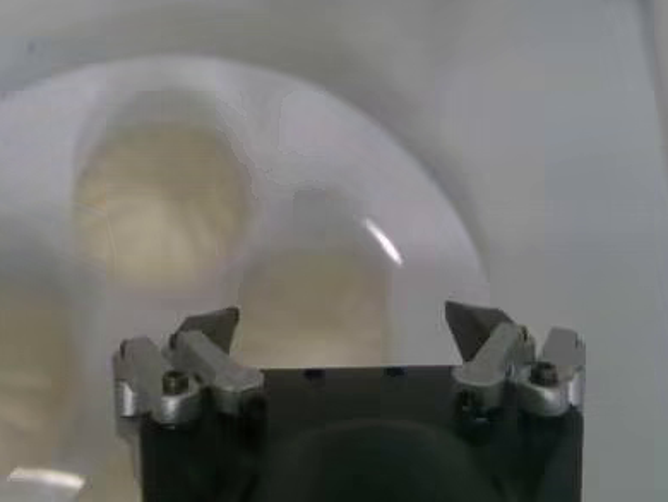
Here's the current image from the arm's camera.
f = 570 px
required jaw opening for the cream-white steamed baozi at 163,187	8.4 cm.
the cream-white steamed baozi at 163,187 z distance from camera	29.2 cm.
